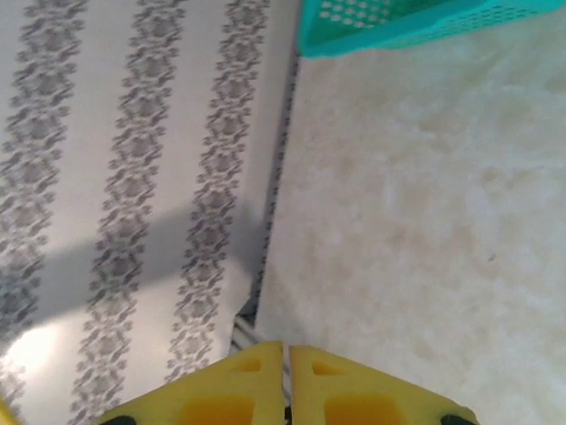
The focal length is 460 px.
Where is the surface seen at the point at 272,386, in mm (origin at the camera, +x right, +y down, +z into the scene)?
(-2, 27, 73)

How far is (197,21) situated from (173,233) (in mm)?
326

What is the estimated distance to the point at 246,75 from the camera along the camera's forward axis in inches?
29.17

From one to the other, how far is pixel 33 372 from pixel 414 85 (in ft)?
2.053

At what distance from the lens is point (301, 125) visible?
669mm

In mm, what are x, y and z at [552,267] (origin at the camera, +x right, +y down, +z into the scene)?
(192, 39, 331)

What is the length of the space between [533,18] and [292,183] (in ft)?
1.247

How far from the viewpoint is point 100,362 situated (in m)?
0.690

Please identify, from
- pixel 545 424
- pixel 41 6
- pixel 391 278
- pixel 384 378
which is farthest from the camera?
pixel 41 6

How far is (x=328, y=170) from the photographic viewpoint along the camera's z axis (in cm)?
59.4

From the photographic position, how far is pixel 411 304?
444 mm

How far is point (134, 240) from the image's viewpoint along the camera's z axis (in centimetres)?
69.1

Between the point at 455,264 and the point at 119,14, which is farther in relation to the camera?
the point at 119,14

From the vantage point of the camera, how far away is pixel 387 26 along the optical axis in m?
0.355

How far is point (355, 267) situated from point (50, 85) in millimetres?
466

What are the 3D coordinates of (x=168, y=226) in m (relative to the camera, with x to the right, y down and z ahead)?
(-0.176, 0.021, 0.714)

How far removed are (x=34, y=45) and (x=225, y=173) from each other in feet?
1.050

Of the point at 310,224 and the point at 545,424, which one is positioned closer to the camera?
the point at 545,424

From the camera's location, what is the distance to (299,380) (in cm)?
7.5

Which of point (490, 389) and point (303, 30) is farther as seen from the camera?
point (303, 30)

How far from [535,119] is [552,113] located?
13mm

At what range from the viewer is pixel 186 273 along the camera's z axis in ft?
2.414

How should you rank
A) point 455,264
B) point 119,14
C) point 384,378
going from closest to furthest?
point 384,378 → point 455,264 → point 119,14
